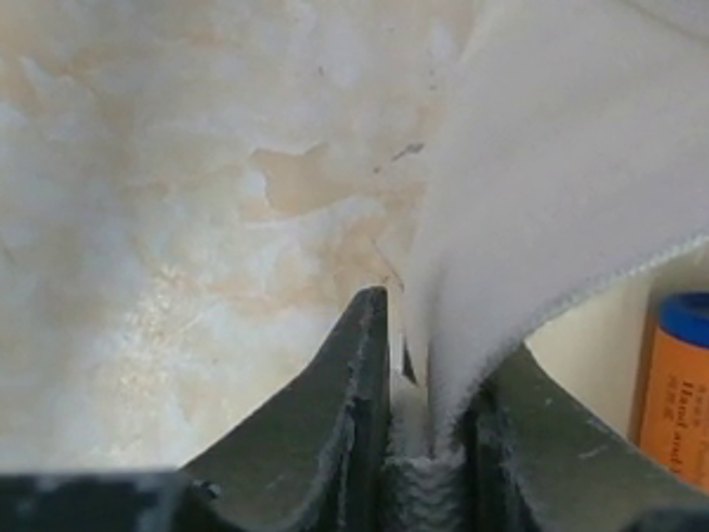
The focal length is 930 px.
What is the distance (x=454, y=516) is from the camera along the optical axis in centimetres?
10.3

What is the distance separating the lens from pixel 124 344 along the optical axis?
0.378 meters

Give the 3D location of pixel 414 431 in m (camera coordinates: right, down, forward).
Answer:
(0.007, 0.019, 0.111)

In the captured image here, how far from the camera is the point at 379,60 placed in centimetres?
36.4

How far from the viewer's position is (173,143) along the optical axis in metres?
0.360

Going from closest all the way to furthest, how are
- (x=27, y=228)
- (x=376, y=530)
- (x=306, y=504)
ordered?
(x=306, y=504)
(x=376, y=530)
(x=27, y=228)

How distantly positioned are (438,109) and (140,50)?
0.118 m

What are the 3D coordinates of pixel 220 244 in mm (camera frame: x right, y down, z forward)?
(-53, -9, 374)

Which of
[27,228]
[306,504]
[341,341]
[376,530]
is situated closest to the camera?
[306,504]

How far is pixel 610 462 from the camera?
0.085 meters

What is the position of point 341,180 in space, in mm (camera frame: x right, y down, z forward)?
(-5, -35, 375)

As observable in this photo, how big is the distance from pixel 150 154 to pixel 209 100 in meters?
0.031

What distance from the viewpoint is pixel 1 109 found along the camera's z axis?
0.347 m

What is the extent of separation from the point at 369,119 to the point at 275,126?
3.8cm

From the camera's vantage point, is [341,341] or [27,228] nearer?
[341,341]

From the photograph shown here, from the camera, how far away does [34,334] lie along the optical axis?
1.219ft

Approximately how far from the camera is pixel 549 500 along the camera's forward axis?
0.244ft

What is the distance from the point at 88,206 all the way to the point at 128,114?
0.128ft

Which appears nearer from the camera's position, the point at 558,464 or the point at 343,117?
the point at 558,464

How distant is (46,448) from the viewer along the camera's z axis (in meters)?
0.385

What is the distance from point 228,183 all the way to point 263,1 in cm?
7.2

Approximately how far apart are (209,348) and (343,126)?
10.6 cm

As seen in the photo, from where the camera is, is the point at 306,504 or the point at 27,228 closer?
the point at 306,504
